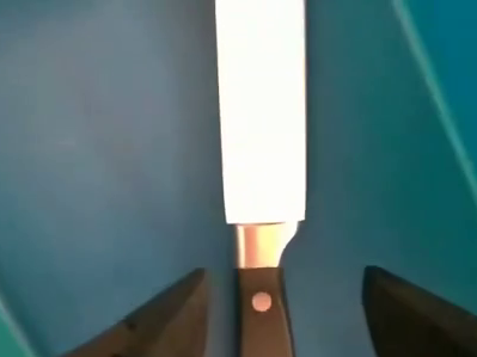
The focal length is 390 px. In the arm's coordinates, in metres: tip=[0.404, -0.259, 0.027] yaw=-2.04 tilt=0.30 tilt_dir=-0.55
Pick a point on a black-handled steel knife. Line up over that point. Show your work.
Black-handled steel knife: pixel (260, 24)
Spot straight below the gripper: (290, 274)
Error right in the picture: about -0.010 m
Error up in the picture: about 0.072 m
Picture right, in the arm's axes = (cos(yaw), sin(yaw)) = (cos(-2.04), sin(-2.04)) = (-0.452, -0.892)
Picture up, in the arm's axes = (-sin(yaw), cos(yaw)) = (0.892, -0.452)
Move = error right * picture right + error up * picture up = -0.010 * (-0.452, -0.892) + 0.072 * (0.892, -0.452) = (0.069, -0.024) m
Target = tip + move = (0.404, -0.259) + (0.069, -0.024) = (0.473, -0.283) m
Length of the move = sqrt(0.069^2 + (-0.024)^2) = 0.073 m
Lined up before moving (within 0.02 m)? 0.073 >= 0.02, so no
